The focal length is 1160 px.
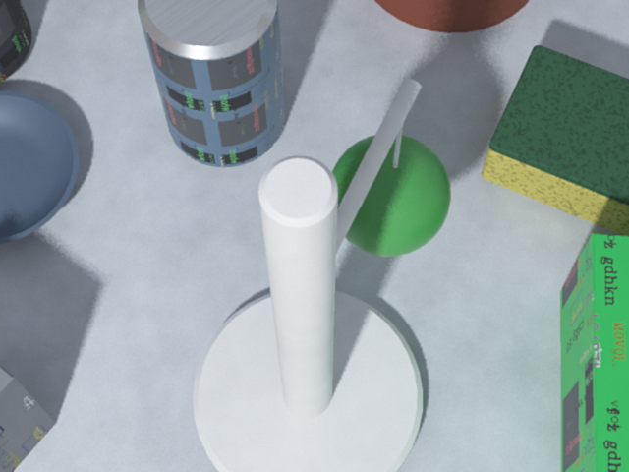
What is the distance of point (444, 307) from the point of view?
2.005 feet

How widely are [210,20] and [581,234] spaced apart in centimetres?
23.3

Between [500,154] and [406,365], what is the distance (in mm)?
121

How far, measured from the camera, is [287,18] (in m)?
0.680

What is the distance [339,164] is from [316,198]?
17.3 cm

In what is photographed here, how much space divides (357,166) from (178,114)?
0.124 meters

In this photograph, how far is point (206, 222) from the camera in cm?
63.1

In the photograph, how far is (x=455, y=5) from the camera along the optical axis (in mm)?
649

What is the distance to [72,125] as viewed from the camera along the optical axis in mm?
654

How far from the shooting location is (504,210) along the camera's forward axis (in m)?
0.632

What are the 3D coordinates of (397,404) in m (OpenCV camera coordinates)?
(0.041, 0.083, 0.577)

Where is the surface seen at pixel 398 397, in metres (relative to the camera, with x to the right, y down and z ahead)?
(0.042, 0.080, 0.578)

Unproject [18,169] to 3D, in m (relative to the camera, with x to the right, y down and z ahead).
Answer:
(-0.163, -0.037, 0.639)

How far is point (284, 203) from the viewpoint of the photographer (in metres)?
0.354

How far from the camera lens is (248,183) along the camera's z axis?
640 mm

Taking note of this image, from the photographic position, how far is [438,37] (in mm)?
674

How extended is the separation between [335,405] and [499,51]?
23.2 cm
